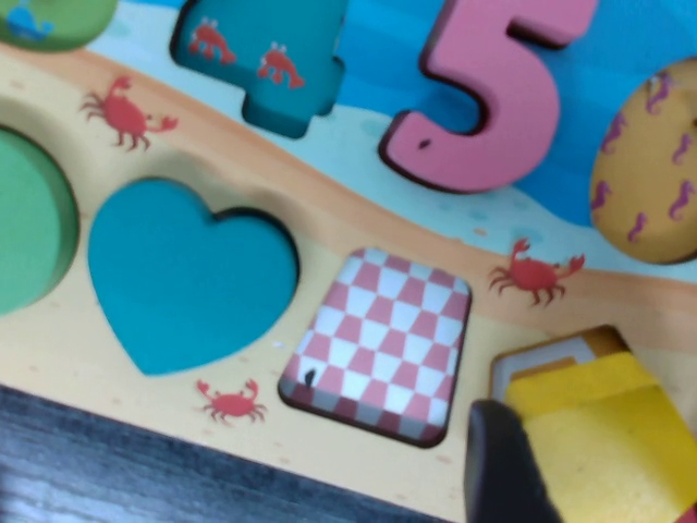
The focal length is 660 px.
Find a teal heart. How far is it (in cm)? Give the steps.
Pixel: (192, 283)
Edge pixels: (99, 300), (285, 230)
Size in the image = sqrt((285 - 99)^2 + (300 - 230)^2) = 199 px
Physical size ≈ 2.9 cm
Depth = focal length * physical size / size in the image = 660 * 2.9 / 199 = 9.6 cm
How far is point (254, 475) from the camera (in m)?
0.12
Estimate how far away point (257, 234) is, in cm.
9.6
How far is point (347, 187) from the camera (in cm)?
10.0
